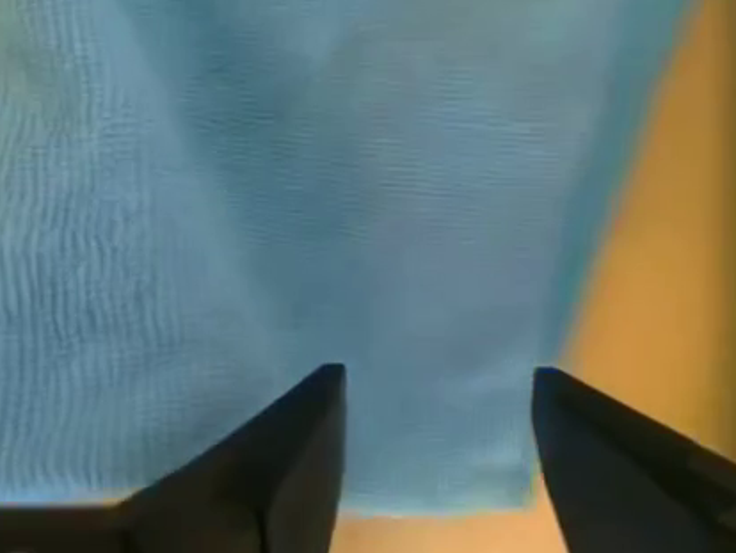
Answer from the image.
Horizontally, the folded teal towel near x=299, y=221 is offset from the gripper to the left.
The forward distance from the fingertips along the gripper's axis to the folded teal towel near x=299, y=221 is 4.5 cm.
